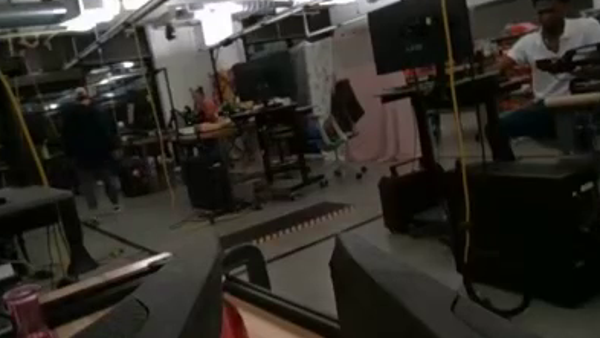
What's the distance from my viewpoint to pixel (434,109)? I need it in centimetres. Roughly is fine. 324
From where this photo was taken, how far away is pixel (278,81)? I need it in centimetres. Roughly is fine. 517
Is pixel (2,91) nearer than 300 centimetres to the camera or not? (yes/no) yes
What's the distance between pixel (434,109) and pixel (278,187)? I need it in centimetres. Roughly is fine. 237
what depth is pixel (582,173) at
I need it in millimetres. 2193
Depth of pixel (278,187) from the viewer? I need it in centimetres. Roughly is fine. 528
